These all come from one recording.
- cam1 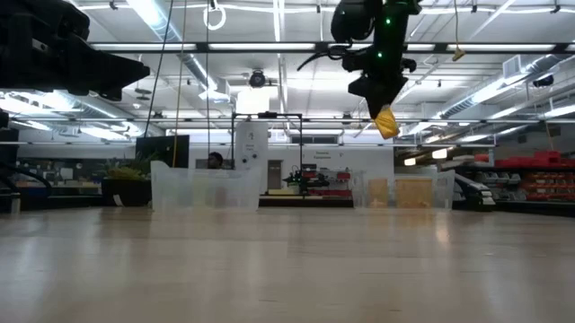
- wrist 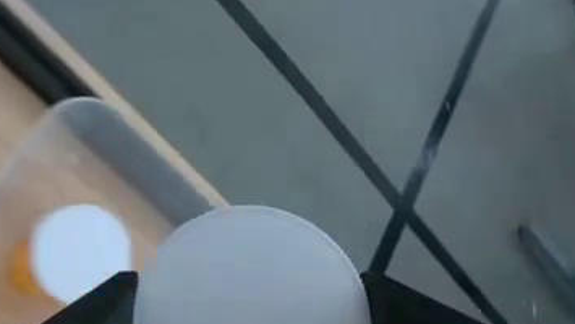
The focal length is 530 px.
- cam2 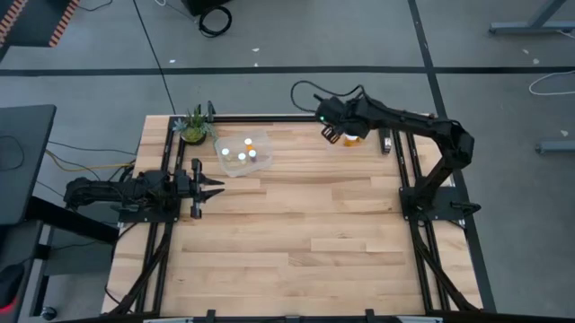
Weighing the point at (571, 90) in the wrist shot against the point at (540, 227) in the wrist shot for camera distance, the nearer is the point at (540, 227) in the wrist shot.
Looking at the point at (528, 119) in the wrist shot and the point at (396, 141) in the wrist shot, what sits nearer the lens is the point at (396, 141) in the wrist shot.
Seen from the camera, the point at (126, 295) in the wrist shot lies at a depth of 0.09 metres.
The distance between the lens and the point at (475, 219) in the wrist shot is 2.27 metres.
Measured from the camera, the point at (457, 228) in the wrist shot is 2.18 metres away.
